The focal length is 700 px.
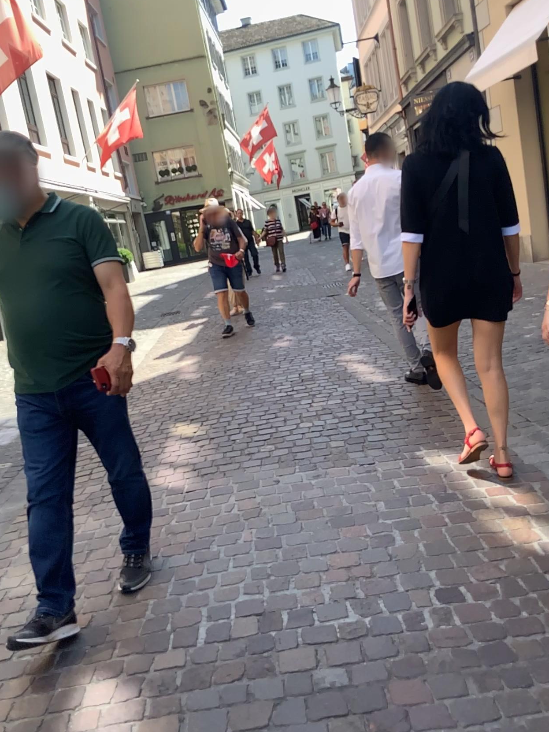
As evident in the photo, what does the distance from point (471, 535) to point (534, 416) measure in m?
1.45

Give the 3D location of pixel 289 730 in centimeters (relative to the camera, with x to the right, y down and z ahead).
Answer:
(4, 93, 180)

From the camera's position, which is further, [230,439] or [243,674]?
[230,439]

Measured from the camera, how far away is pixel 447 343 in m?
3.45

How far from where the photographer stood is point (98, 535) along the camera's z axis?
3068 mm

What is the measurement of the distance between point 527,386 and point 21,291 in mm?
3219

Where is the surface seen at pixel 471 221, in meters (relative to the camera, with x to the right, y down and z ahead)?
(0.83, -0.61, 2.94)

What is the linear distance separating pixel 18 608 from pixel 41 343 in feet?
3.54

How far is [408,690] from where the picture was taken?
6.19 feet

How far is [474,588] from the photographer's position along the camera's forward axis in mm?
2324

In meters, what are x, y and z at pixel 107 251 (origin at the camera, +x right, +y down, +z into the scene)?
(-0.58, -0.40, 2.43)

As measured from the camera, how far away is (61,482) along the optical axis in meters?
2.46

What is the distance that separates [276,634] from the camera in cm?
223

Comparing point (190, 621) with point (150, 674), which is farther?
point (190, 621)

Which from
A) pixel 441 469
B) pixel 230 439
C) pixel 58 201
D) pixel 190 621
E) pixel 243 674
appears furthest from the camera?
pixel 230 439

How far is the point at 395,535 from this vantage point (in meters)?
2.76

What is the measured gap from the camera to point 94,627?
2.43 metres

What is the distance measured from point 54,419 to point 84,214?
722 millimetres

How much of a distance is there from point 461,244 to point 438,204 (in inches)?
7.7

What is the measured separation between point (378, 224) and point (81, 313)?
277 centimetres

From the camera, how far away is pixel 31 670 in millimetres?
2256

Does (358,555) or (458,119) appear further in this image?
(458,119)

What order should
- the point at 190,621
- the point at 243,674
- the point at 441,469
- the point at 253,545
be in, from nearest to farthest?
the point at 243,674 < the point at 190,621 < the point at 253,545 < the point at 441,469
